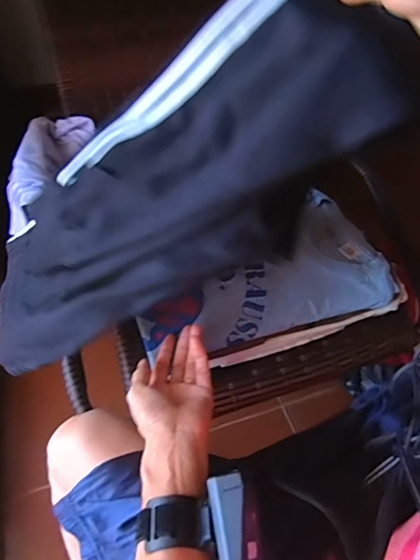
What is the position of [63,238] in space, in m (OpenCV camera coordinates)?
(-0.153, -0.044, 0.468)

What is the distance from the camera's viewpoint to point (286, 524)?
0.492 meters

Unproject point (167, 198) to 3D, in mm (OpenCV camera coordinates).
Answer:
(-41, -80, 428)

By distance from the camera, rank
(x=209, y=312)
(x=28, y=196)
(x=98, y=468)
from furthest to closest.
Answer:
(x=28, y=196)
(x=209, y=312)
(x=98, y=468)

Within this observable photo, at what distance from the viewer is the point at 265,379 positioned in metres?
0.619

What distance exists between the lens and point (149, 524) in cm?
36.0

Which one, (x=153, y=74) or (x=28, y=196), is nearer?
(x=28, y=196)

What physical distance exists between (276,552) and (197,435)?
16.9 centimetres

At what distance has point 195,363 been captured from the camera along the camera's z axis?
50.6cm

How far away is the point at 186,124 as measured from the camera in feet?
1.507

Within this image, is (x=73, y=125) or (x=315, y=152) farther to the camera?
(x=73, y=125)

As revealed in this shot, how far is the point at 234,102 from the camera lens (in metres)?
0.424

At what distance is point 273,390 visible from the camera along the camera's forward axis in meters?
0.623

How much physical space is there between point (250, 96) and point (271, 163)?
3.13 inches

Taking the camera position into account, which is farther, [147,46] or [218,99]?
[147,46]

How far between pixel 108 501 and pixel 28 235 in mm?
308

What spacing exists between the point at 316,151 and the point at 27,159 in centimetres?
60.1

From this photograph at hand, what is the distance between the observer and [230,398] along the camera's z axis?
1.985ft

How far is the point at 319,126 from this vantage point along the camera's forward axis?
0.374 m

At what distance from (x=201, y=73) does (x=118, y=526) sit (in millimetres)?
465

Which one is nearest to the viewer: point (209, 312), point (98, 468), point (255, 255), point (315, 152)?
point (315, 152)

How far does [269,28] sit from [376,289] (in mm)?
352

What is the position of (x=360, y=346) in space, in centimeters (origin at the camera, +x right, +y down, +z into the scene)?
(21.8, 9.6, 64.6)
